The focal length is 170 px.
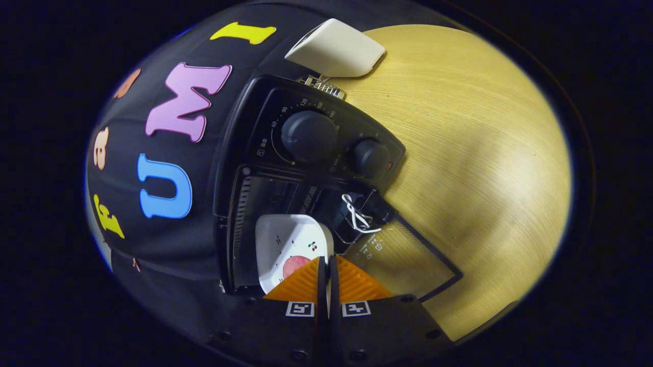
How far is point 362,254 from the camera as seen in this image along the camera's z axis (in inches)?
9.40

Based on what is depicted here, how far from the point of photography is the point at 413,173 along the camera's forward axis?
0.643ft

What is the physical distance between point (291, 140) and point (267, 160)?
0.084 ft

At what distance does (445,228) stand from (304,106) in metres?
0.196

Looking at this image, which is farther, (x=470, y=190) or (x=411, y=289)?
(x=411, y=289)

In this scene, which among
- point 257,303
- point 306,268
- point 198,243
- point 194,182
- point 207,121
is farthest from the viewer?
point 198,243

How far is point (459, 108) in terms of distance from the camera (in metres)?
0.141

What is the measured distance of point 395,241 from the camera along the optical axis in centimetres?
20.1

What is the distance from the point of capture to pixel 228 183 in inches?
3.98

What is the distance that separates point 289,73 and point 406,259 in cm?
76.8

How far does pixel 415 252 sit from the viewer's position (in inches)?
6.96

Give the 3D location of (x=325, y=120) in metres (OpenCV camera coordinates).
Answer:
(-0.004, -0.050, 0.095)

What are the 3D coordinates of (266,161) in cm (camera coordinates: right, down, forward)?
(-4.4, -2.2, 10.7)

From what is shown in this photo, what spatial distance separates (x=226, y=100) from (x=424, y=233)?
0.740m

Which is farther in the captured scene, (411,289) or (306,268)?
(411,289)

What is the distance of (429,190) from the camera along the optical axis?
17.8cm

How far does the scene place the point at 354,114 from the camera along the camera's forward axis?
0.116 meters

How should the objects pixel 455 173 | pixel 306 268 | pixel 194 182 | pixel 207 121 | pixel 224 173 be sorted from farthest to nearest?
pixel 194 182
pixel 207 121
pixel 455 173
pixel 306 268
pixel 224 173

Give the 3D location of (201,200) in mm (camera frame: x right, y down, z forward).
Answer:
(-599, 55, 602)

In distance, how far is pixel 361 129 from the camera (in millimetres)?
128

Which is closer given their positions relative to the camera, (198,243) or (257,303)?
(257,303)

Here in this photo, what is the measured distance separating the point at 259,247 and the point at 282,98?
0.774 ft

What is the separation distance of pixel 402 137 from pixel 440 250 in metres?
0.179
